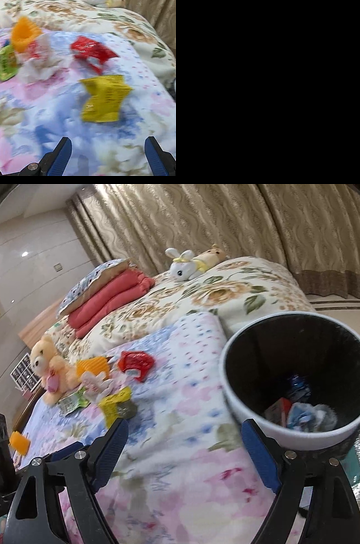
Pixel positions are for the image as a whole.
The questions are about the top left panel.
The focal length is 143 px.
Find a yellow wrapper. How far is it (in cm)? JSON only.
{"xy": [106, 99], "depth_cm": 16.6}
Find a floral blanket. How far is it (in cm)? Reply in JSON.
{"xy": [44, 112], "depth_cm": 16.7}
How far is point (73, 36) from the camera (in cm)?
34.5
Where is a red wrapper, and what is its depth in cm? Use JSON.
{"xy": [91, 53], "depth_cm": 23.5}
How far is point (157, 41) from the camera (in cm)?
50.5
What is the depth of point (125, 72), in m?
0.286
